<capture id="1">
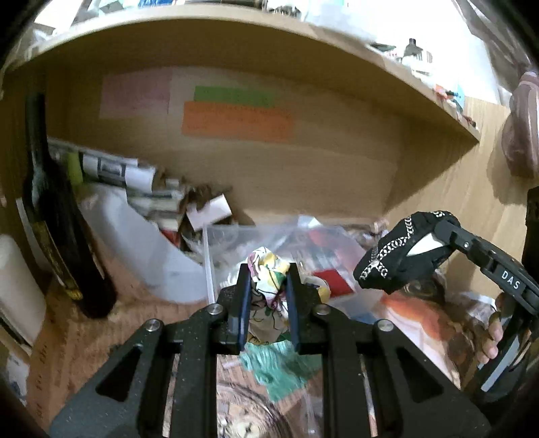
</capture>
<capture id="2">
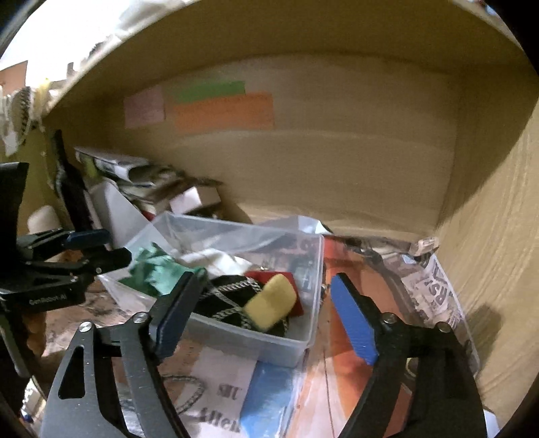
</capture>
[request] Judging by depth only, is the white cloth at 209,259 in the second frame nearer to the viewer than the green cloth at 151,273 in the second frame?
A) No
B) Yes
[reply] A) No
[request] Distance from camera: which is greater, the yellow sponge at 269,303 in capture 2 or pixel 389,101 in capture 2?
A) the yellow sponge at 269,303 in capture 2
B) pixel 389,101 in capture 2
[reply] B) pixel 389,101 in capture 2
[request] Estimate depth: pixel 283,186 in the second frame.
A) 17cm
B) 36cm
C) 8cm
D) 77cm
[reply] B) 36cm
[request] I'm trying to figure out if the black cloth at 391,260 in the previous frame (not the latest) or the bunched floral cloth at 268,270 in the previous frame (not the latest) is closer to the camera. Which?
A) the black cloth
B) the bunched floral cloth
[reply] B) the bunched floral cloth
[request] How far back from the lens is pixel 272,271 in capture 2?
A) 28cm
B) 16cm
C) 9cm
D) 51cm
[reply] A) 28cm
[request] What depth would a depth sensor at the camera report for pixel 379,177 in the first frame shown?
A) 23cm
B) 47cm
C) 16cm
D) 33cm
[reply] B) 47cm
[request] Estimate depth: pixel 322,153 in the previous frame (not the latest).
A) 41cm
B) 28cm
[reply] A) 41cm
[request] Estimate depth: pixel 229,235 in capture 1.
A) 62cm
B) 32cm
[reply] B) 32cm
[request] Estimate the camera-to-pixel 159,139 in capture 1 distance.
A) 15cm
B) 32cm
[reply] B) 32cm
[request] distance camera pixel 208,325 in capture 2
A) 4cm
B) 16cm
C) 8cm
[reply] B) 16cm
